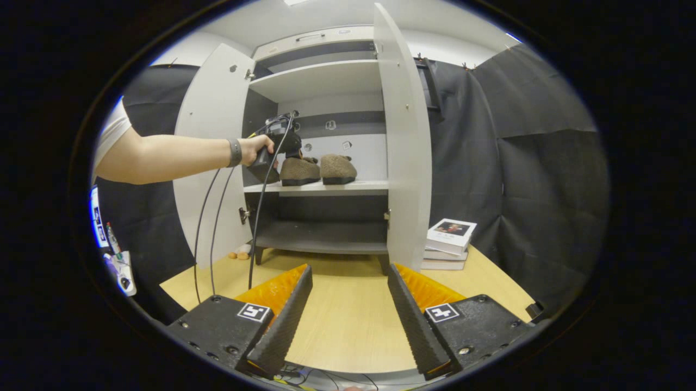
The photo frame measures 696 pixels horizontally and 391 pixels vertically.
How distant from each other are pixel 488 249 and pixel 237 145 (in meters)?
1.51

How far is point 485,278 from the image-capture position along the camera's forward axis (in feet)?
1.24

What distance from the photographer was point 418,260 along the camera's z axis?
0.22 meters

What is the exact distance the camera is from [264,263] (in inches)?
21.90

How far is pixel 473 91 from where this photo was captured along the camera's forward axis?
0.72 m

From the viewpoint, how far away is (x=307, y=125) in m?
0.70

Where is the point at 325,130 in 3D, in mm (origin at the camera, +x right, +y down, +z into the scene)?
(-106, -341, 700)

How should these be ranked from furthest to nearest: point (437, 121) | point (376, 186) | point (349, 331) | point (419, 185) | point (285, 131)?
point (437, 121) → point (376, 186) → point (285, 131) → point (349, 331) → point (419, 185)

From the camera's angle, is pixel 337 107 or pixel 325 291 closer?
pixel 325 291

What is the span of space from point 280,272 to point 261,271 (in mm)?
69

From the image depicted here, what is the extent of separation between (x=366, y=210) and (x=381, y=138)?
1.148 ft

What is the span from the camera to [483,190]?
2.858ft

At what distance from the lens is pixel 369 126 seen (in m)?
0.67

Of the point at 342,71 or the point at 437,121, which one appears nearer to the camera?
the point at 342,71

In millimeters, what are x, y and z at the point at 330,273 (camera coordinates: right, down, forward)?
(-63, 270, 511)

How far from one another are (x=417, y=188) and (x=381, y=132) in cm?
55.9

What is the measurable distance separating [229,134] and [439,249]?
825 millimetres

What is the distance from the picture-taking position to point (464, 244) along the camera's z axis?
1.557ft

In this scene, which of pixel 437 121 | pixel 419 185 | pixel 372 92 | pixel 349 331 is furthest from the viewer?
pixel 437 121

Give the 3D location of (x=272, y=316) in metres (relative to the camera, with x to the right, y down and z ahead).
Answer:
(-0.042, 0.072, 0.066)

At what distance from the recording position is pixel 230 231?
433 mm

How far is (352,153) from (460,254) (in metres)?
0.61

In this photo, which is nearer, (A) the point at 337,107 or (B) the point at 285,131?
(B) the point at 285,131
